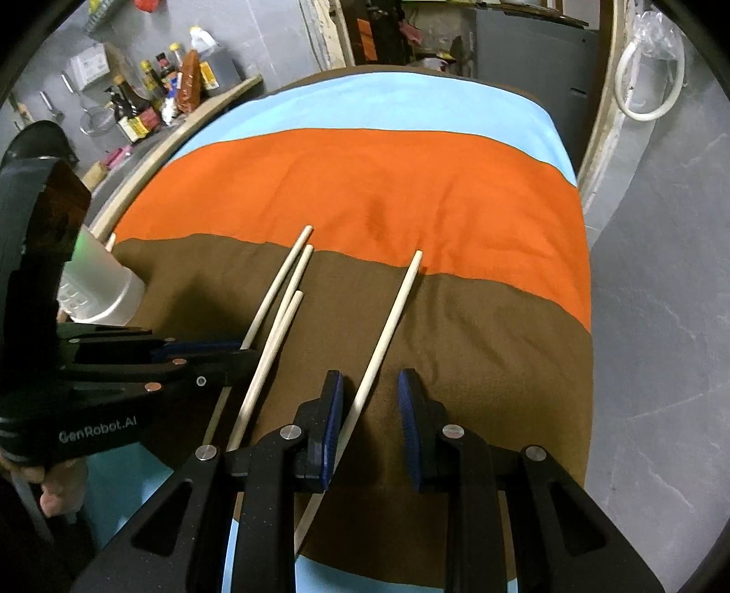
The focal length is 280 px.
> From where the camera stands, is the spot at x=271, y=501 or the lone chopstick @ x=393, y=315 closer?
The spot at x=271, y=501 is nearer.
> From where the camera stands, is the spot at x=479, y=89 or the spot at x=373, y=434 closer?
The spot at x=373, y=434 is nearer.
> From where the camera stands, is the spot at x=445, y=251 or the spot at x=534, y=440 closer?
The spot at x=534, y=440 is nearer.
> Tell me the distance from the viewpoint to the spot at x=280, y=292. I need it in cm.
It's 16.0 centimeters away.
